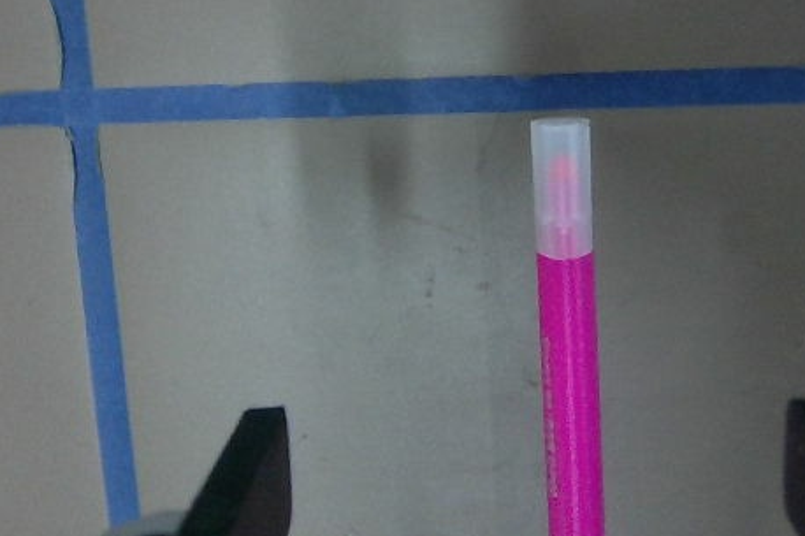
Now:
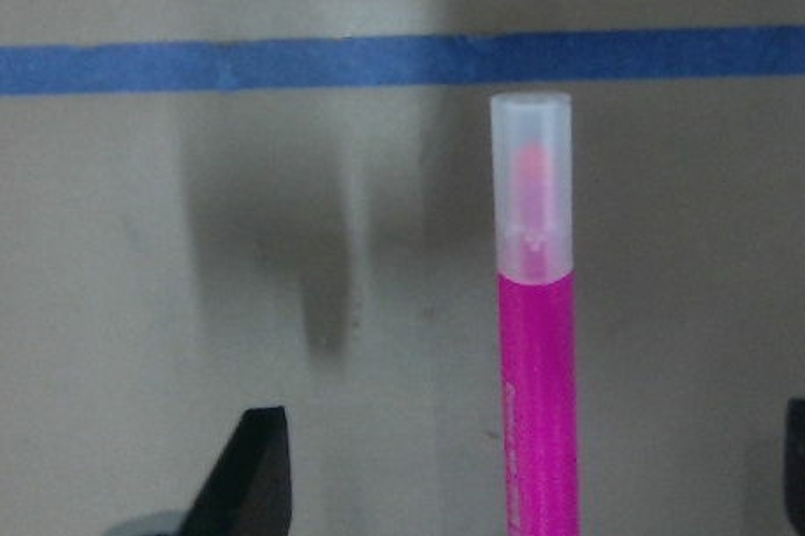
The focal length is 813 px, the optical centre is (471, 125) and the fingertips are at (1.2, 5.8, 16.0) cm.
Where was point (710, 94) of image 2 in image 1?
[697, 118]
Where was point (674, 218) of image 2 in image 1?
[671, 213]
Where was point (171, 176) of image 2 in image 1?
[294, 182]
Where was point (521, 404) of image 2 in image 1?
[555, 352]
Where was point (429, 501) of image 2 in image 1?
[484, 435]
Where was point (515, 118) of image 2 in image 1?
[549, 136]
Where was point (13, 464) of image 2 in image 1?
[165, 403]
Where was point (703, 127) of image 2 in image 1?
[692, 144]
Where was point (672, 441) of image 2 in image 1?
[676, 387]
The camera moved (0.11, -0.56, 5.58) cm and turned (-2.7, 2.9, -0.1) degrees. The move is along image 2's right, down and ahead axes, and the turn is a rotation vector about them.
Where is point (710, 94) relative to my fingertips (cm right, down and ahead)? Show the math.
Same point in image 1: (697, 118)
Lens distortion: small
Without the rotation = (697, 118) rotated by (2.7, -2.9, 0.1) degrees = (654, 80)
Disparity in x = 654 - 710 = -56 px
Pixels from centre = 654 - 471 = 183 px
Depth = (focal length · move right - pixels from centre · move ahead) / disparity = (813 · 0.11 - 183 · 5.58) / (-56) = (89.43 - 1021.14) / (-56) = -931.71 / (-56) = 16.6 cm
Right of the camera = (x - centre x) · depth / focal length = (710 - 471) · 16.6 / 813 = 4.9 cm
Down from the camera = (y - centre y) · depth / focal length = (94 - 125) · 16.6 / 813 = -0.6 cm
From the fingertips = (right, down, depth) - fingertips = (4.9, -0.6, 16.6) - (1.2, 5.8, 16.0) = (3.7, -6.4, 0.6) cm
Between the fingers? no
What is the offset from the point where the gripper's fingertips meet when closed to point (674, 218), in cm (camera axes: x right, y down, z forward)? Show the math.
Same point in image 1: (671, 213)
Lens distortion: small
Without the rotation = (671, 213) rotated by (2.7, -2.9, 0.1) degrees = (627, 174)
Disparity in x = 627 - 674 = -47 px
Pixels from centre = 627 - 471 = 156 px
Depth = (focal length · move right - pixels from centre · move ahead) / disparity = (813 · 0.11 - 156 · 5.58) / (-47) = (89.43 - 870.48) / (-47) = -781.05 / (-47) = 16.6 cm
Right of the camera = (x - centre x) · depth / focal length = (674 - 471) · 16.6 / 813 = 4.1 cm
Down from the camera = (y - centre y) · depth / focal length = (218 - 125) · 16.6 / 813 = 1.9 cm
From the fingertips = (right, down, depth) - fingertips = (4.1, 1.9, 16.6) - (1.2, 5.8, 16.0) = (2.9, -3.9, 0.6) cm
Between the fingers? no
